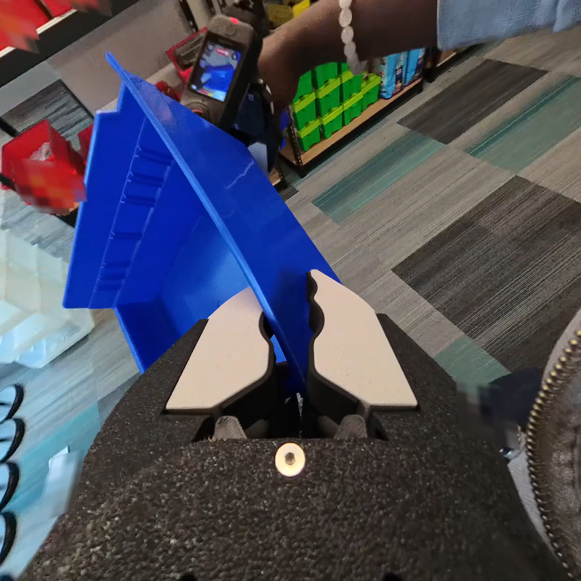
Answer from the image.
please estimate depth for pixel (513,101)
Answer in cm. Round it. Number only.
164
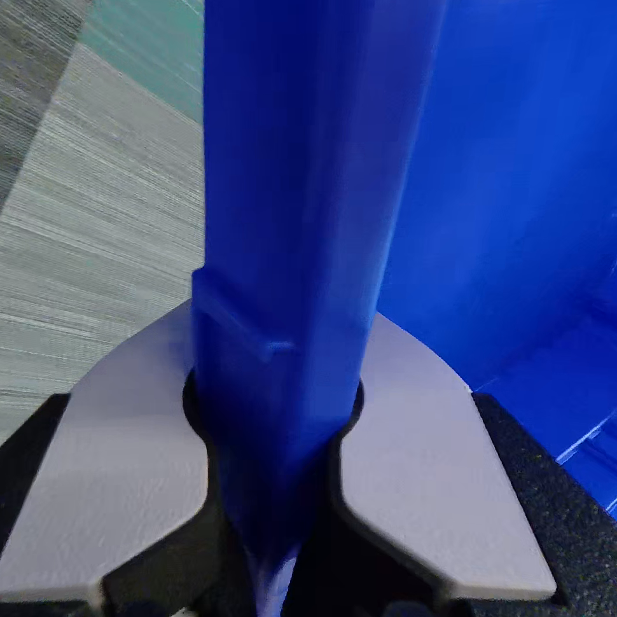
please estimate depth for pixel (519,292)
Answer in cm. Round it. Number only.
25
